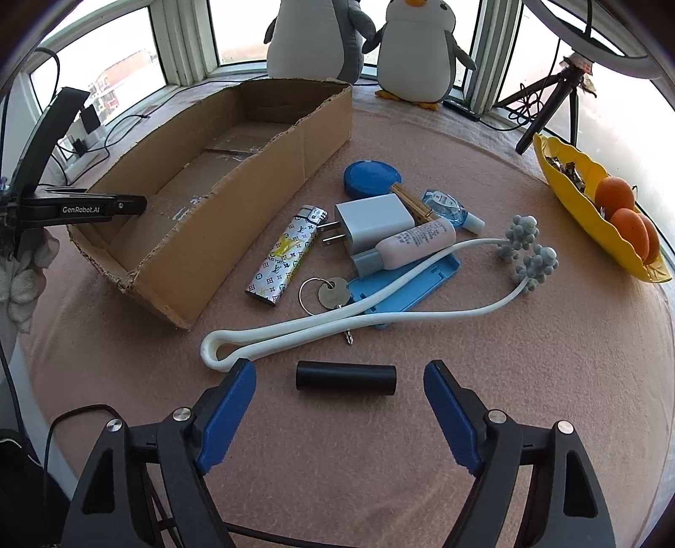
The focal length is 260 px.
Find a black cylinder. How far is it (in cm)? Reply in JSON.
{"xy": [346, 378], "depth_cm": 12.8}
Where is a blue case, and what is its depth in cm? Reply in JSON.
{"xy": [417, 286], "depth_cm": 16.3}
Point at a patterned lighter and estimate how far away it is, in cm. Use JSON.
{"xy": [287, 257], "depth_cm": 16.4}
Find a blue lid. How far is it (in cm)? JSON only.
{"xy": [371, 179], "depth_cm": 19.7}
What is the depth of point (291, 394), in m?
0.135
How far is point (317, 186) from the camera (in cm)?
21.1
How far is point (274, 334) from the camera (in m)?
0.140
